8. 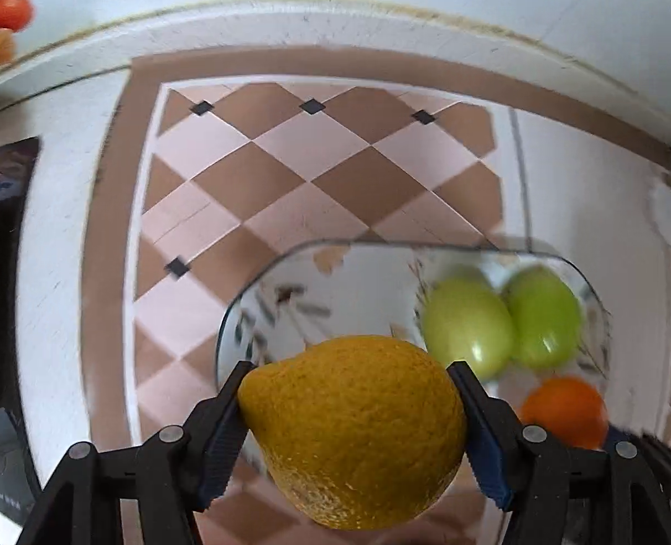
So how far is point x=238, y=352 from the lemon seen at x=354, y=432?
12.6cm
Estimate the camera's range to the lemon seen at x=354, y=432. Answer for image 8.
7.4cm
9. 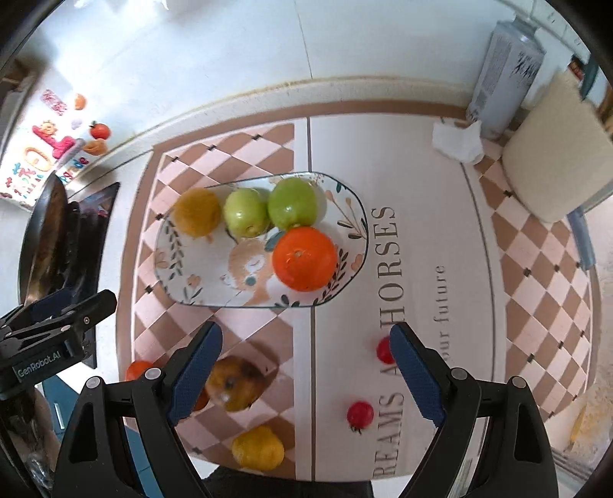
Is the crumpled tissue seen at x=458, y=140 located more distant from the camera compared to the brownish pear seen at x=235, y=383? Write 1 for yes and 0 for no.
1
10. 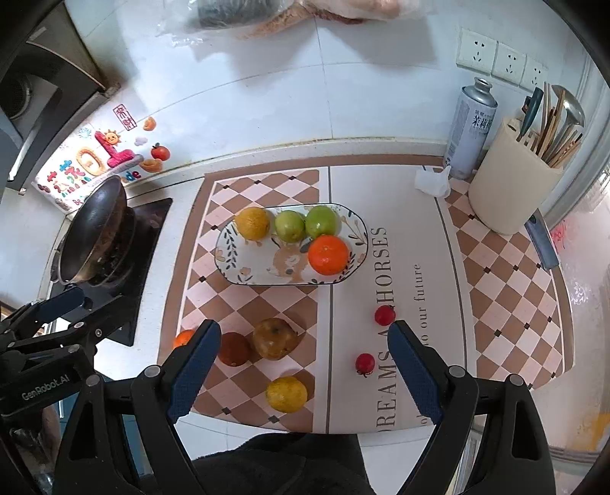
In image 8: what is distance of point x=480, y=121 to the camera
23.5cm
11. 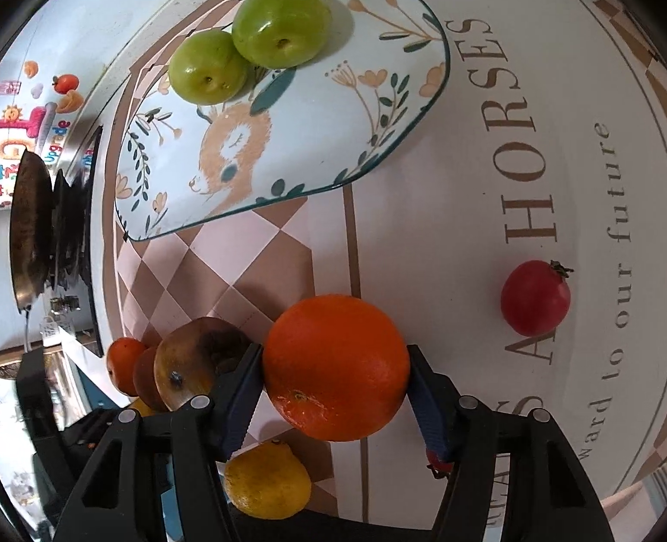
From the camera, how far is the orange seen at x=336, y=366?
8.2cm
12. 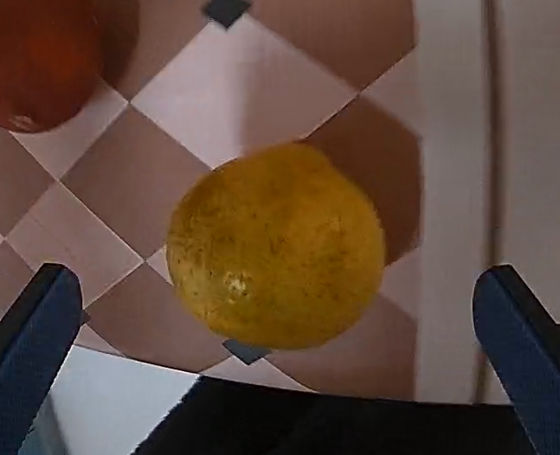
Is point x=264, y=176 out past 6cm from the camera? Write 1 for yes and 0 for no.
1
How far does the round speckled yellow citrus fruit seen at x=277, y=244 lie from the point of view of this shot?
12.2cm
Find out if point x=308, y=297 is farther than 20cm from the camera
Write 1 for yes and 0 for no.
0
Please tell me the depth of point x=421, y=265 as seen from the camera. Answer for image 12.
16.5cm
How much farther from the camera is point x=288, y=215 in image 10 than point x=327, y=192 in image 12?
26.7cm
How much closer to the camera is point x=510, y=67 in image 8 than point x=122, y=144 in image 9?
13.6cm
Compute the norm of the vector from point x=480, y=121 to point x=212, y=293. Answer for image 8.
23.9cm
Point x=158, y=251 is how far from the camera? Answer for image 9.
28.3cm
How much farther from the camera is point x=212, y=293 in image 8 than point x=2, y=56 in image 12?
6.1cm
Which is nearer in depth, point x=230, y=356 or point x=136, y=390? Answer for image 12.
point x=230, y=356
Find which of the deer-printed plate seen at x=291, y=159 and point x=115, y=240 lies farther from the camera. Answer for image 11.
point x=115, y=240
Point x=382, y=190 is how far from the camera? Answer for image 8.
22.2cm
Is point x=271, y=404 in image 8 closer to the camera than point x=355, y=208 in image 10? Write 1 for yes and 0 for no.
1
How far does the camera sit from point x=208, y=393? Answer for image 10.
33.4cm
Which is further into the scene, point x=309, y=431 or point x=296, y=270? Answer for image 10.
point x=296, y=270
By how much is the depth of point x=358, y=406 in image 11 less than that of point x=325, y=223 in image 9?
19.1cm
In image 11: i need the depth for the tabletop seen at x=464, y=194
10.8cm
